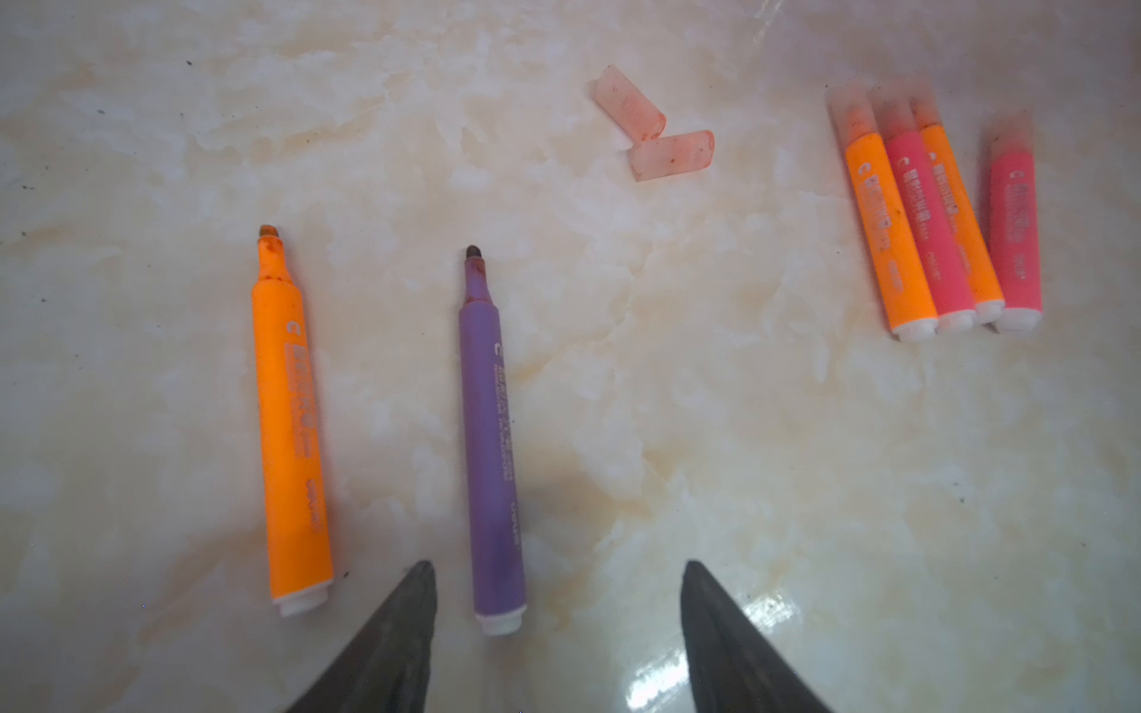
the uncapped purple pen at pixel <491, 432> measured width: 1.6 centimetres
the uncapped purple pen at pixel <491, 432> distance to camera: 13.0 centimetres
